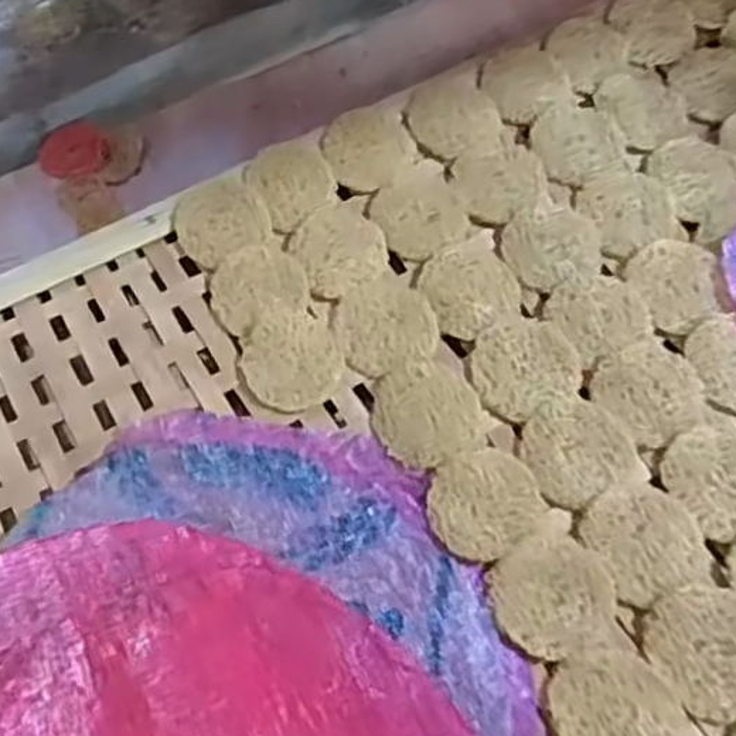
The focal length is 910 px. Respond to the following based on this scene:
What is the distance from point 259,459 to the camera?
0.677 meters

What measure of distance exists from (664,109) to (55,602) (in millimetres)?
630

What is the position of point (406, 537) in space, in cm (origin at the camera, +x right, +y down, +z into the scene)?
(2.3, 11.3, 67.0)

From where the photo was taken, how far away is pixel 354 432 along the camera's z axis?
2.287 feet

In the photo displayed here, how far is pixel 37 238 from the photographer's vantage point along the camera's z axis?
767mm

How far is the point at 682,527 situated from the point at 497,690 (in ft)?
0.555

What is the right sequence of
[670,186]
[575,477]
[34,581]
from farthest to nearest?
[670,186] > [575,477] > [34,581]

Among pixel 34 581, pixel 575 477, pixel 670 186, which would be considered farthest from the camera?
pixel 670 186

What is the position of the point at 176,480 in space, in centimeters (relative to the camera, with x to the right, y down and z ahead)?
(-14.1, 8.0, 66.6)

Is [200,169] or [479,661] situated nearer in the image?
[479,661]

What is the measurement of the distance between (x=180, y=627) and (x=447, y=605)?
180mm

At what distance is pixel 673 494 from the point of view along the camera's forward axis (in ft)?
2.278

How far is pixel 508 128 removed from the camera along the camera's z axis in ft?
2.590

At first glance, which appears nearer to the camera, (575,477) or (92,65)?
(575,477)

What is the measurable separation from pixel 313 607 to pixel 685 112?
516mm

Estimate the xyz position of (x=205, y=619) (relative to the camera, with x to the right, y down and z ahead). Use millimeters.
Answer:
(-112, 166, 635)

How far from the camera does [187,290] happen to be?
72.0 cm

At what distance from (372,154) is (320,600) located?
364mm

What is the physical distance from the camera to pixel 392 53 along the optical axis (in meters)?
0.883

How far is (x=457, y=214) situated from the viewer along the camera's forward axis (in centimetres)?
76.0

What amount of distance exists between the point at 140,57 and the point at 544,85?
1.219ft

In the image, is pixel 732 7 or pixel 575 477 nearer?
pixel 575 477

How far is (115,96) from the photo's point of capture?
82.1cm
